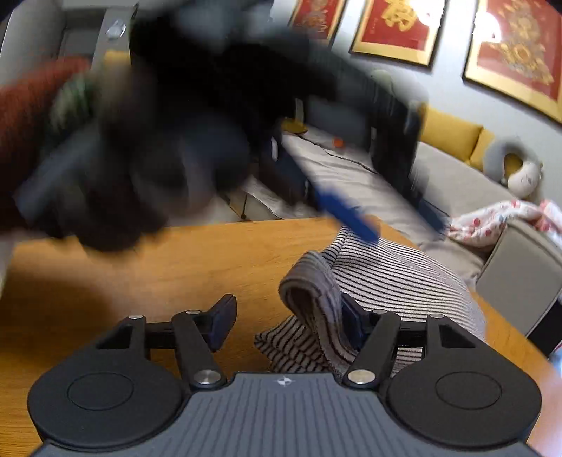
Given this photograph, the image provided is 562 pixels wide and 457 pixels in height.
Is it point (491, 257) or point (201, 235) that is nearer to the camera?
point (201, 235)

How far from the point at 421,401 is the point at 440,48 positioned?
1.792 m

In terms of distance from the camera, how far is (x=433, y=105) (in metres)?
1.203

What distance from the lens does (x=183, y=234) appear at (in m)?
0.279

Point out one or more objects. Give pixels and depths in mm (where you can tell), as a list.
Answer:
- grey sofa [457,183]: 1024 mm
- wooden table [176,260]: 240 mm
- folded black-and-white striped garment [393,281]
- pink spotted blanket [499,218]: 591 mm

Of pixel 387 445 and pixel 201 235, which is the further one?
pixel 201 235

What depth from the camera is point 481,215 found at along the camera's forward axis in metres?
0.684

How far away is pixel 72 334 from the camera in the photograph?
0.435 feet

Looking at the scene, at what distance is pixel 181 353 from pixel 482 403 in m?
0.078

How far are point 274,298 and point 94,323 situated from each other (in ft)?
0.518

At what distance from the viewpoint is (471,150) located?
104.1cm

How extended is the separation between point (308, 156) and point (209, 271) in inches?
40.69

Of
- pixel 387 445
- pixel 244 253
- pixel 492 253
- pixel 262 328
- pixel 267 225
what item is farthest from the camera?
pixel 492 253

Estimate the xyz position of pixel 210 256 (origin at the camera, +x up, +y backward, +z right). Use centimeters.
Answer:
(-1.9, -26.2, -7.7)

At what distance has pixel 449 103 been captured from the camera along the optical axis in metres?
1.125

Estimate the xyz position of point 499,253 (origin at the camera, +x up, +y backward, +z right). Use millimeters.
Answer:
(-38, -485, 526)

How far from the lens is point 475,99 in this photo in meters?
0.996

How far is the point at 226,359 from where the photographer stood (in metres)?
0.167
